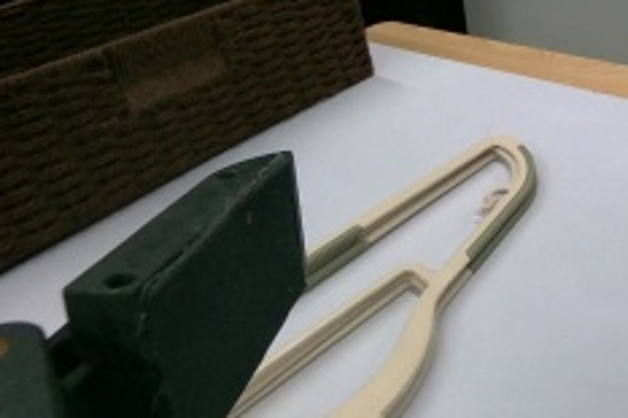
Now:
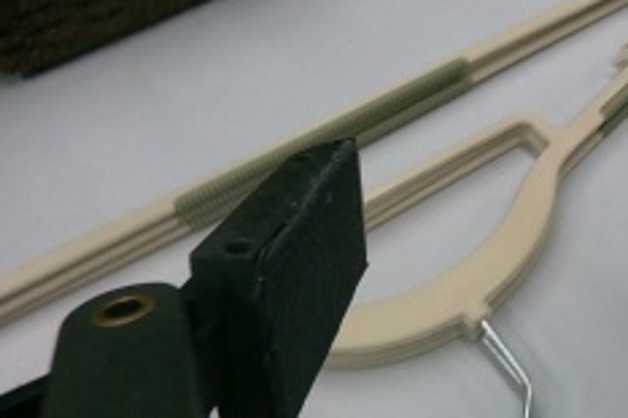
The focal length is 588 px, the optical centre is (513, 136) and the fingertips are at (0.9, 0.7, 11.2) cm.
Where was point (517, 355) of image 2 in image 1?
out of view
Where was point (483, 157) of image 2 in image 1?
[378, 304]
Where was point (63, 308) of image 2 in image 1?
out of view
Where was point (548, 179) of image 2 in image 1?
[429, 310]
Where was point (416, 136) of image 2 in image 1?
[322, 294]
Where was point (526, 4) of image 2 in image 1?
[409, 172]
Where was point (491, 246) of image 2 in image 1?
[386, 372]
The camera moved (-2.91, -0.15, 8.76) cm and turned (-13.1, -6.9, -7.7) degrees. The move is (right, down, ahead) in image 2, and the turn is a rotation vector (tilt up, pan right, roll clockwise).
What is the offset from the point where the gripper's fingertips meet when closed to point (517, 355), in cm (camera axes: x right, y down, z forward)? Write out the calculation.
Same point in image 1: out of view, so can't triangulate
Depth by eye ≈ 20.2 cm
Right of the camera = (x - centre x) × depth / focal length = (517 - 513) × 20.2 / 588 = 0.1 cm
Down from the camera = (y - centre y) × depth / focal length = (355 - 136) × 20.2 / 588 = 7.5 cm
Offset = (right, down, depth) - fingertips = (0.1, 7.5, 20.2) - (0.9, 0.7, 11.2) = (-0.8, 6.8, 9.0) cm
Between the fingers? no
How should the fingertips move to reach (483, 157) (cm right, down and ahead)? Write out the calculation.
Same point in image 1: (378, 304)
Lens distortion: small
Corrected for the turn = (378, 304) rotated by (13.1, 6.9, 7.7) degrees = (443, 150)
Disparity in x = 443 - 483 = -40 px
Pixels from centre = 443 - 513 = -70 px
Depth = (focal length × move right - pixels from centre × move ahead) / disparity = (588 × (-2.91) - (-70) × 8.76) / (-40) = (-1711.08 - (-613.2)) / (-40) = -1097.88 / (-40) = 27.4 cm
Right of the camera = (x - centre x) × depth / focal length = (483 - 513) × 27.4 / 588 = -1.4 cm
Down from the camera = (y - centre y) × depth / focal length = (157 - 136) × 27.4 / 588 = 1.0 cm
Offset = (right, down, depth) - fingertips = (-1.4, 1.0, 27.4) - (0.9, 0.7, 11.2) = (-2.3, 0.3, 16.2) cm
Between the fingers? no
